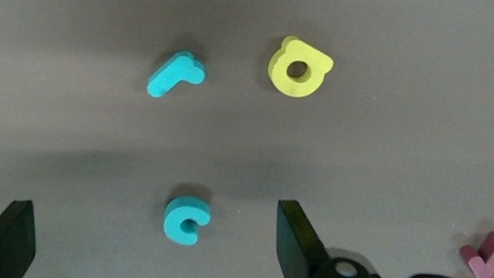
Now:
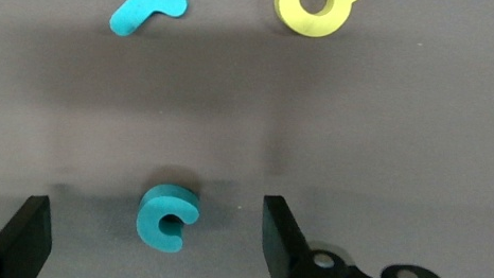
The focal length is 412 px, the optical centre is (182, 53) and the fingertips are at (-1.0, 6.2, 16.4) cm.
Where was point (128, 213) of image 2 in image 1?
[156, 216]
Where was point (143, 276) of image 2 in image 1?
[166, 260]
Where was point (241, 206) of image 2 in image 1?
[240, 210]
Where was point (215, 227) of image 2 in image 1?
[222, 226]
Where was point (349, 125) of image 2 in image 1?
[322, 154]
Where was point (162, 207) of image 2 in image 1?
[183, 213]
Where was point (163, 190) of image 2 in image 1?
[183, 201]
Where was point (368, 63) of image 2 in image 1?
[336, 112]
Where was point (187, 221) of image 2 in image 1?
[201, 223]
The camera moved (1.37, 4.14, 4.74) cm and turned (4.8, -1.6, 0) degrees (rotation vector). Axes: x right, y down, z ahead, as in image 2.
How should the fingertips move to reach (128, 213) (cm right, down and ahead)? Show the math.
Match in image 1: (156, 216)
Lens distortion: small
With the camera's turn undone = (156, 216) rotated by (-4.8, 1.6, 0) degrees = (167, 257)
Shift in y = 257 - 213 = 44 px
Pixels from centre = 257 - 53 = 204 px
Depth = (focal length × move down - pixels from centre × move ahead) / shift = (412 × 4.14 - 204 × 4.74) / 44 = (1705.68 - 966.96) / 44 = 738.72 / 44 = 16.8 cm
Right of the camera = (x - centre x) × depth / focal length = (128 - 182) × 16.8 / 412 = -2.2 cm
Down from the camera = (y - centre y) × depth / focal length = (213 - 53) × 16.8 / 412 = 6.5 cm
From the fingertips = (right, down, depth) - fingertips = (-2.2, 6.5, 16.8) - (-1.0, 6.2, 16.4) = (-1.2, 0.3, 0.4) cm
Would closing now pinch that exact spot? yes
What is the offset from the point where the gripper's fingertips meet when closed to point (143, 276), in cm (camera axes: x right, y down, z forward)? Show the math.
Match in image 1: (166, 260)
Lens distortion: small
With the camera's turn undone = (166, 260) rotated by (-4.8, 1.6, 0) degrees = (177, 305)
Shift in x = 177 - 143 = 34 px
Pixels from centre = 177 - 182 = -5 px
Depth = (focal length × move right - pixels from centre × move ahead) / shift = (412 × 1.37 - (-5) × 4.74) / 34 = (564.44 - (-23.7)) / 34 = 588.14 / 34 = 17.3 cm
Right of the camera = (x - centre x) × depth / focal length = (143 - 182) × 17.3 / 412 = -1.6 cm
Down from the camera = (y - centre y) × depth / focal length = (276 - 53) × 17.3 / 412 = 9.4 cm
From the fingertips = (right, down, depth) - fingertips = (-1.6, 9.4, 17.3) - (-1.0, 6.2, 16.4) = (-0.6, 3.2, 0.9) cm
Would closing now pinch that exact spot? no
